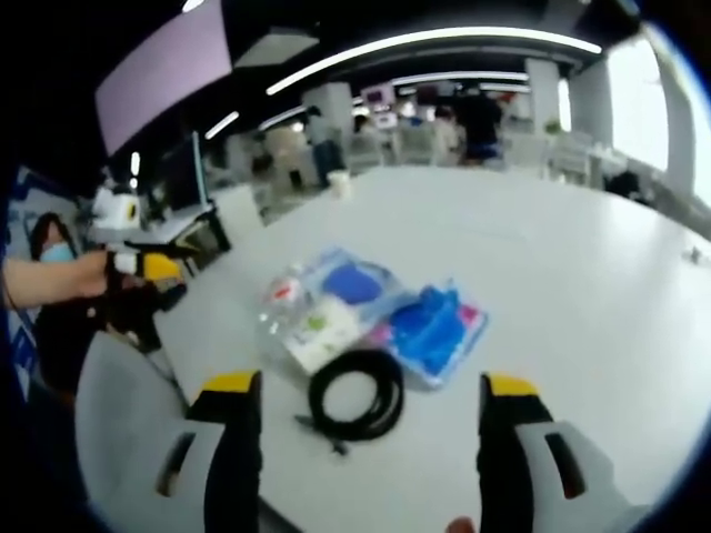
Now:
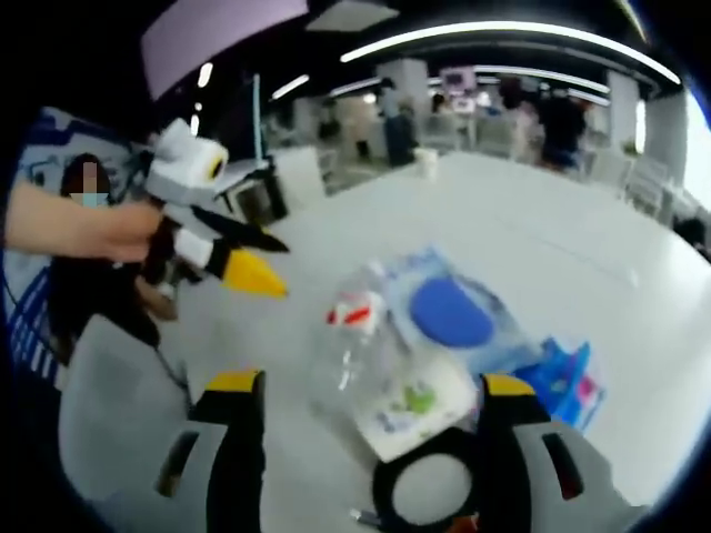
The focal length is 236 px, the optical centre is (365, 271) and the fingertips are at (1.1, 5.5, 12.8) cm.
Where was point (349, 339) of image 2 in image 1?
[278, 306]
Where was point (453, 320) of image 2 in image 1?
[353, 289]
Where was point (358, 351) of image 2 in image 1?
[283, 311]
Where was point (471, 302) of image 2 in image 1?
[367, 276]
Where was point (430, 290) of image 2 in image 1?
[337, 274]
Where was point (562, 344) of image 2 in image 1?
[439, 287]
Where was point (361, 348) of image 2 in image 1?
[286, 309]
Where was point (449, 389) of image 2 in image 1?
[336, 315]
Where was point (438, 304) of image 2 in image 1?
[342, 282]
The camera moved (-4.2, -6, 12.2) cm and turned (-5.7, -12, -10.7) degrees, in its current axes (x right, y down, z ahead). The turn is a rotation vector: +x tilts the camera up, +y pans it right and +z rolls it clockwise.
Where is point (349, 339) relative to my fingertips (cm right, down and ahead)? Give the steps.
Match in image 1: (278, 306)
Lens distortion: small
With the camera's turn undone = (278, 306) rotated by (5.7, 12, 10.7) degrees = (329, 270)
Shift in y = 270 - 339 = -69 px
Pixels from centre = 270 - 271 = -1 px
Depth = (focal length * move down - pixels from centre * move ahead) / shift = (236 * (-6) - (-1) * 12.2) / (-69) = (-1416 - (-12.2)) / (-69) = -1403.8 / (-69) = 20.3 cm
Right of the camera: about -1.4 cm
Down from the camera: about 6.1 cm
Offset = (right, down, depth) - fingertips = (-1.4, 6.1, 20.3) - (1.1, 5.5, 12.8) = (-2.5, 0.6, 7.5) cm
Is that point where the fingertips would close? no
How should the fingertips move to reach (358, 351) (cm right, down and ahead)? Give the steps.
Match in image 1: (283, 311)
Lens distortion: small
With the camera's turn undone = (283, 311) rotated by (5.7, 12, 10.7) degrees = (332, 275)
Shift in y = 275 - 351 = -76 px
Pixels from centre = 275 - 271 = 4 px
Depth = (focal length * move down - pixels from centre * move ahead) / shift = (236 * (-6) - 4 * 12.2) / (-76) = (-1416 - 48.8) / (-76) = -1464.8 / (-76) = 19.3 cm
Right of the camera: about -0.6 cm
Down from the camera: about 6.8 cm
Offset = (right, down, depth) - fingertips = (-0.6, 6.8, 19.3) - (1.1, 5.5, 12.8) = (-1.7, 1.3, 6.5) cm
Is that point where the fingertips would close? no
